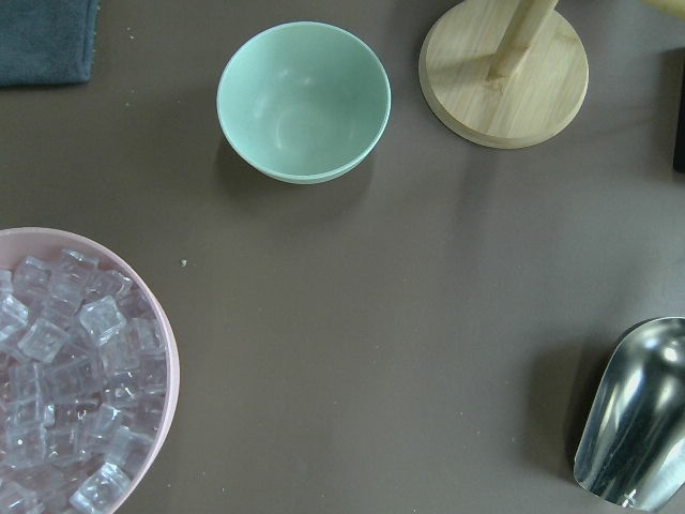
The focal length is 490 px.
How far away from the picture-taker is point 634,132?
43.7cm

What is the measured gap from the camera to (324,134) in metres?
0.425

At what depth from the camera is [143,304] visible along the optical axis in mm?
323

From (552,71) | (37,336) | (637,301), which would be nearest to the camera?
(37,336)

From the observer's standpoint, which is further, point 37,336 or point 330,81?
point 330,81

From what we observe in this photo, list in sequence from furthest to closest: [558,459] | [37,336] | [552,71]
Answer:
[552,71] → [558,459] → [37,336]

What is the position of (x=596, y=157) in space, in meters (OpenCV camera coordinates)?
(0.221, -0.085, 0.432)

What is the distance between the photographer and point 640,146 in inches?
17.09

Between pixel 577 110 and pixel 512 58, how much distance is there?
7.9cm

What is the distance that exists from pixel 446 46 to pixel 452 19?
28mm

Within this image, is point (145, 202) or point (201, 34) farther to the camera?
point (201, 34)

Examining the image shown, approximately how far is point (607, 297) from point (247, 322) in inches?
11.62

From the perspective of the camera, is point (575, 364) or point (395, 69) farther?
point (395, 69)

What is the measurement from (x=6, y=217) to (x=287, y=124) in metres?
0.252

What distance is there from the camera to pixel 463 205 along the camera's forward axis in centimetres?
42.3

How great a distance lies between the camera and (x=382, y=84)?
1.265 feet

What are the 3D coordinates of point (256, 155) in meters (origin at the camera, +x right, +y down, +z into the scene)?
(-0.071, -0.081, 0.401)

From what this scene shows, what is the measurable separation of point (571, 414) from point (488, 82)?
28.4 cm

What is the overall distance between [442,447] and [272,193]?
9.75 inches

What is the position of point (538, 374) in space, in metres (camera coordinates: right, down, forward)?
(0.155, 0.094, 0.393)

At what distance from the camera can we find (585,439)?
367 mm

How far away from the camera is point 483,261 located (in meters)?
0.412

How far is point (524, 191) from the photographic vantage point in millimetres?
425
